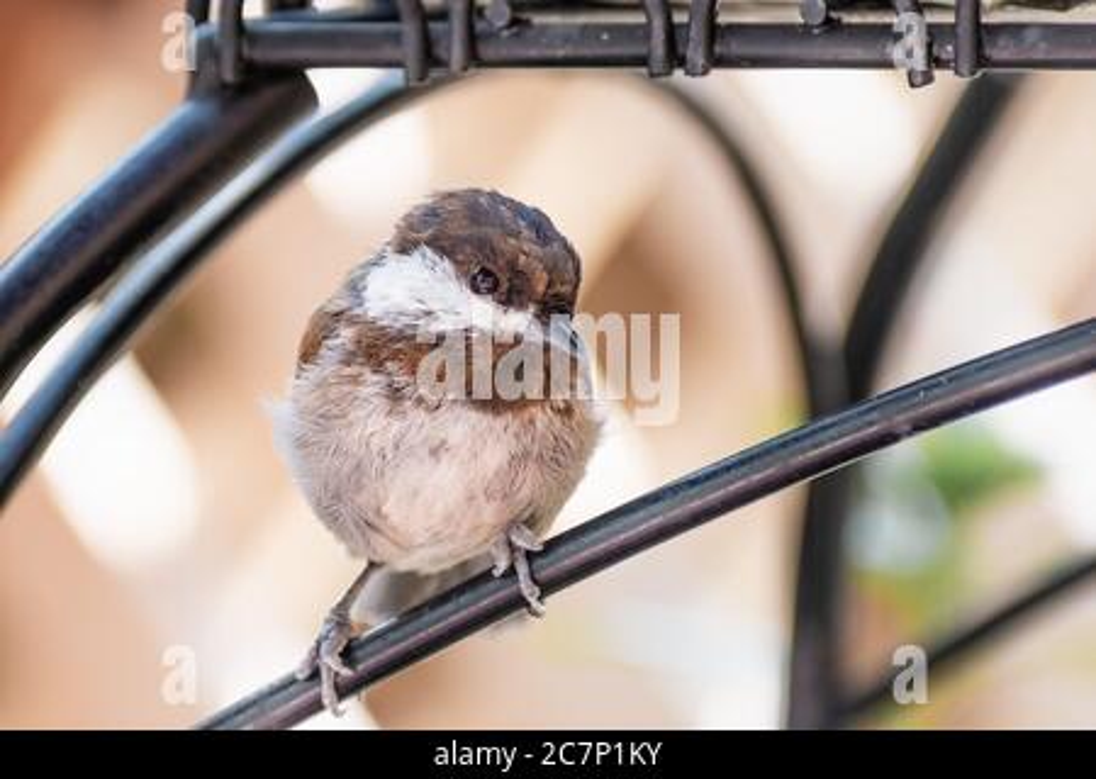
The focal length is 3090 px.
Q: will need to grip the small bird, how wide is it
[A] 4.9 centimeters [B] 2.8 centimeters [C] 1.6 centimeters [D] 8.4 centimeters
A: [A]
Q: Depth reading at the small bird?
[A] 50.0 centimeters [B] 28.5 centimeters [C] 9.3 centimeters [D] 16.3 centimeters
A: [A]
